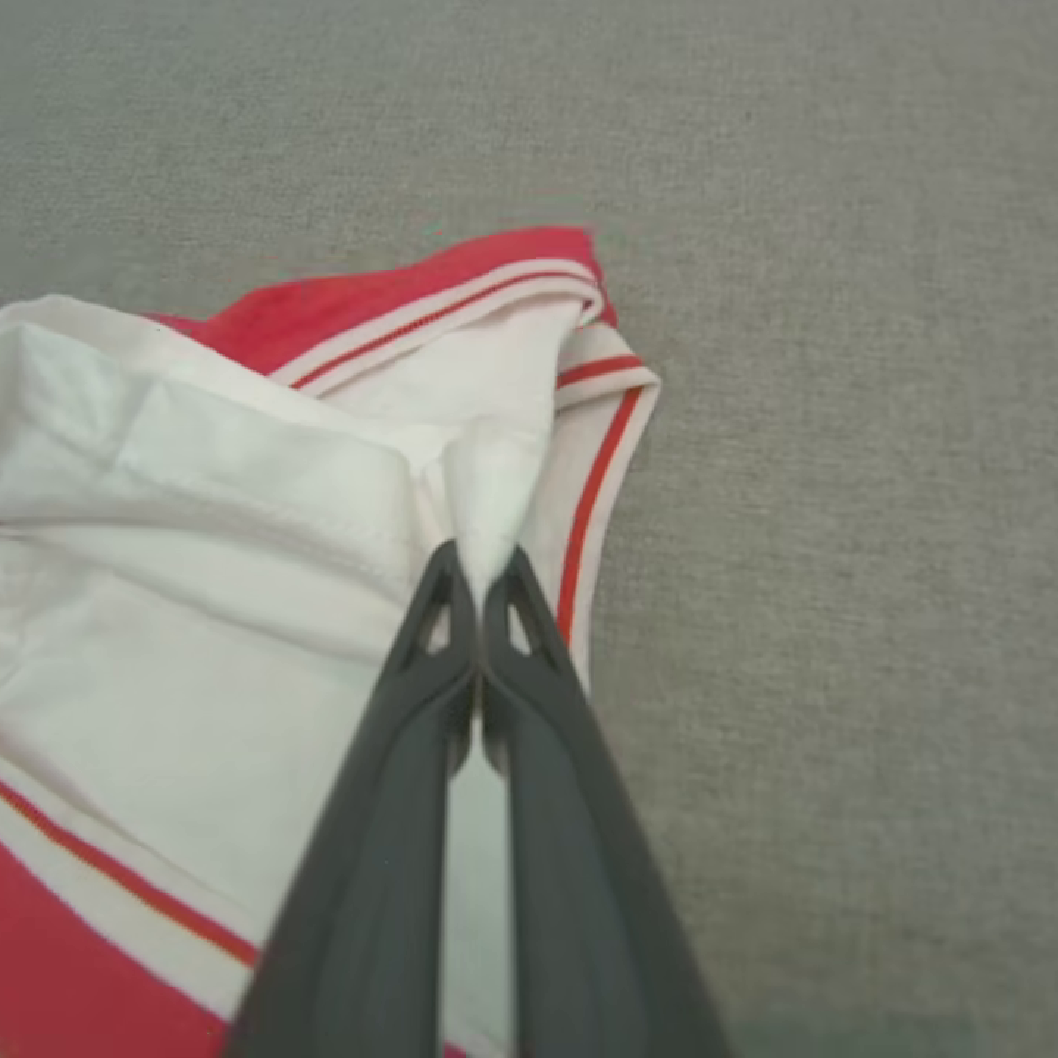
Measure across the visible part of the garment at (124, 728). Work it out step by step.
Physical span ≈ 13.3 cm
Opposite edges: (85, 306), (146, 964)
Span in the image = sqrt((146 - 85)^2 + (964 - 306)^2) = 661 px
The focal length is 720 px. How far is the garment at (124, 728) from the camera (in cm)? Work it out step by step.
Distance = focal length * physical span / span in the image = 720 * 13.3 / 661 = 14.5 cm
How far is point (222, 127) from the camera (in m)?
0.232
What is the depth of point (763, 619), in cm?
15.0
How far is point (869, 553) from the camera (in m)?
0.153
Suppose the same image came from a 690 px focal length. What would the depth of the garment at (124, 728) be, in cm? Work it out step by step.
Distance = focal length * physical span / span in the image = 690 * 13.3 / 661 = 13.9 cm
